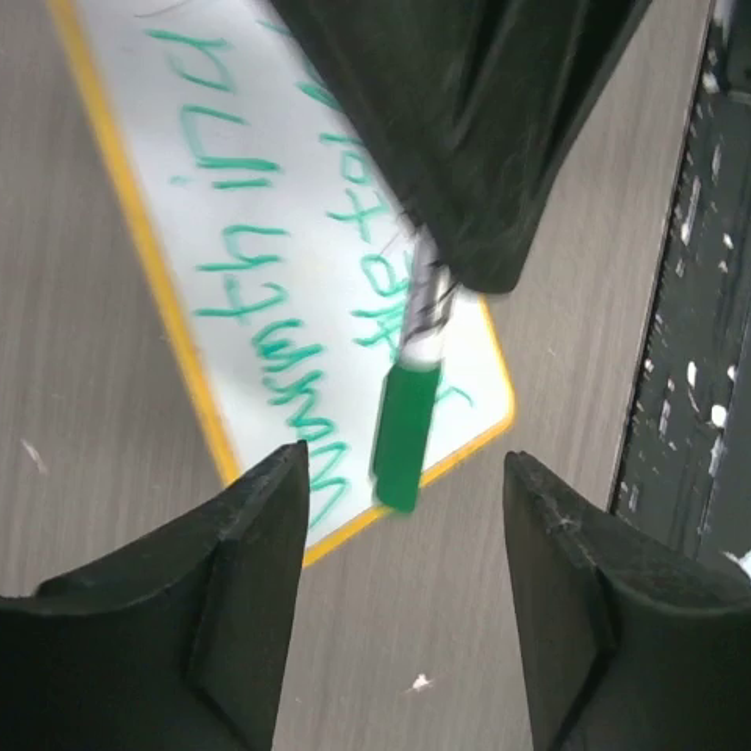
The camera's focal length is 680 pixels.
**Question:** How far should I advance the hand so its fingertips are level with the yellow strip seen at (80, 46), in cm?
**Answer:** 16.7 centimetres.

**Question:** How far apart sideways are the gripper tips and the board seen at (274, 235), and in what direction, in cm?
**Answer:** Left: 5.9 centimetres.

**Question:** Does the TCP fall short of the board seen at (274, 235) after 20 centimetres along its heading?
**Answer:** Nope.

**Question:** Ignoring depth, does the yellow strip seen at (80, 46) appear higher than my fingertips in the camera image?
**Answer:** Yep.

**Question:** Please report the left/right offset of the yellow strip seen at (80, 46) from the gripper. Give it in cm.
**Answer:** Left: 11.9 centimetres.

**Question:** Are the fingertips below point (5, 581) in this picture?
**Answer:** Nope.

